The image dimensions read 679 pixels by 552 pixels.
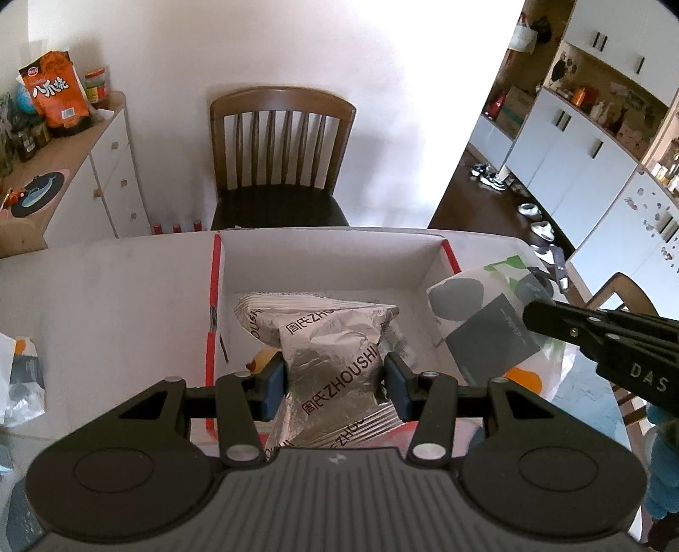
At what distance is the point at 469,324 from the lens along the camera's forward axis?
0.181 meters

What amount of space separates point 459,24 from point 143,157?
3.810ft

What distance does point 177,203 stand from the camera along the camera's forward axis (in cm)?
108.1

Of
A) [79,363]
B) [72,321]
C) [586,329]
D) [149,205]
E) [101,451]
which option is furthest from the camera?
[149,205]

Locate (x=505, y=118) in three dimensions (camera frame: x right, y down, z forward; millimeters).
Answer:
(1443, -1401, 2168)

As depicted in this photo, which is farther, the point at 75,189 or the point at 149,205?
the point at 149,205

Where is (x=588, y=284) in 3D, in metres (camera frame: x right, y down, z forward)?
(1.731, 0.013, 1.680)

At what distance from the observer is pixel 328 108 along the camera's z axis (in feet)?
2.895

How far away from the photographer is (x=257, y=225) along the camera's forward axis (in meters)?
0.937

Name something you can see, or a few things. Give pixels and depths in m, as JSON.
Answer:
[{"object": "crinkled silver foil packet", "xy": [331, 339], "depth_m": 0.137}, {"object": "red-edged box", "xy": [331, 271], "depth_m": 0.401}, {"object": "table", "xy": [106, 297], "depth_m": 0.357}]

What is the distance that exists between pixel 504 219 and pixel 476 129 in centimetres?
106.1

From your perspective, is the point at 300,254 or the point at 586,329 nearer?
the point at 586,329

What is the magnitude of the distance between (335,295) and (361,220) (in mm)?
1040

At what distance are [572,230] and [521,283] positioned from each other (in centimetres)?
227.0

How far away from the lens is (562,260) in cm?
49.7

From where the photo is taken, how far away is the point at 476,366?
6.83 inches

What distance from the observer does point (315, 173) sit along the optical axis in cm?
107.4

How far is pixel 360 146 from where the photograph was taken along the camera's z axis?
110.4 cm
